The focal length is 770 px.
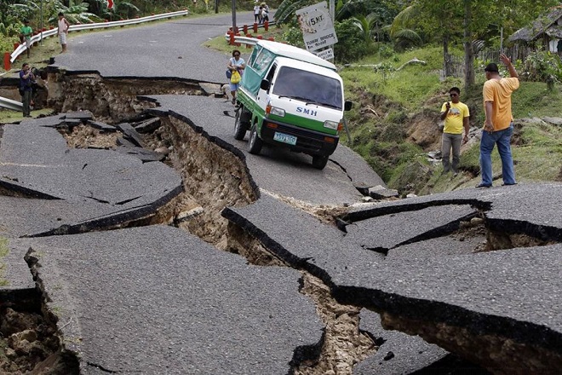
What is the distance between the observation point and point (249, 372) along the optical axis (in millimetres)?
6441

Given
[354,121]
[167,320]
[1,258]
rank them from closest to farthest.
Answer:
[167,320]
[1,258]
[354,121]

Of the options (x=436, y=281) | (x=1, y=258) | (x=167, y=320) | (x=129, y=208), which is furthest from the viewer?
(x=129, y=208)

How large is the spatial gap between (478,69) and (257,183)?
11.9 m

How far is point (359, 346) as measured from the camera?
772cm

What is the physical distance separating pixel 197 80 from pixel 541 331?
65.8 feet

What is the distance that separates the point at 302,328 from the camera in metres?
7.52

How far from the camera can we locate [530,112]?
17234mm

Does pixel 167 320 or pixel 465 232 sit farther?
pixel 465 232

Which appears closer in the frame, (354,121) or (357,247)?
(357,247)

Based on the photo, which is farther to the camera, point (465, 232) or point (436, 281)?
point (465, 232)

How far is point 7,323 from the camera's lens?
761cm

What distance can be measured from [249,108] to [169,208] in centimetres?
432

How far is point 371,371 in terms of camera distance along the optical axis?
6961 millimetres

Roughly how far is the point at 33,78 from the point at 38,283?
16916 millimetres

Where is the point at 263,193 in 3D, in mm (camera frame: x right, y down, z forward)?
(-291, 106, 12836)

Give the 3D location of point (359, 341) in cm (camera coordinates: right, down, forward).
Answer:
(80, 156, 783)

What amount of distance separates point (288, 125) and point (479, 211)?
618 cm

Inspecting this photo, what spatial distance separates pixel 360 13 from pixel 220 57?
846 centimetres

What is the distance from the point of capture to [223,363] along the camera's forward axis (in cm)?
656

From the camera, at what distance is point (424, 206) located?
11.6 m

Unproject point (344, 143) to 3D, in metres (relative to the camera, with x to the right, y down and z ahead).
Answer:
(1.71, -1.18, 20.83)

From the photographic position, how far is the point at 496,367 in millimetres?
5566
